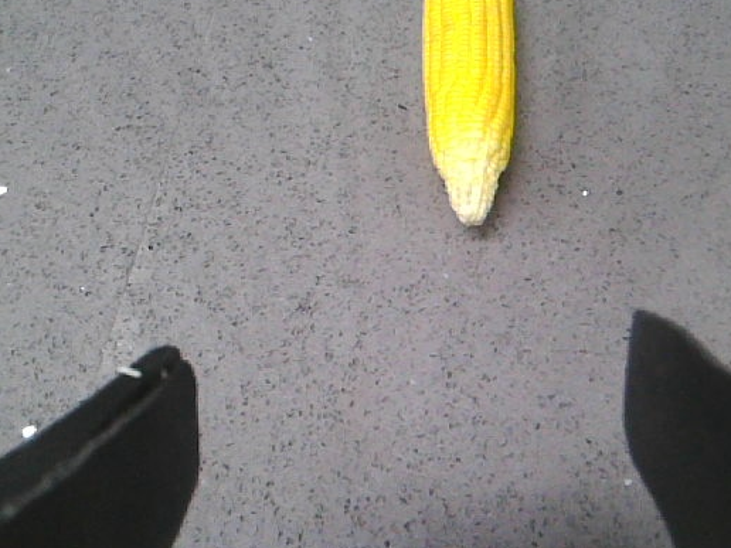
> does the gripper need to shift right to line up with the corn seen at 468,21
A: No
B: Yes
B
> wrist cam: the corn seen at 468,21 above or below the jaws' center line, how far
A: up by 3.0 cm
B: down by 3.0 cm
A
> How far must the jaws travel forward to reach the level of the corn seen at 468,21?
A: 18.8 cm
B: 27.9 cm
B
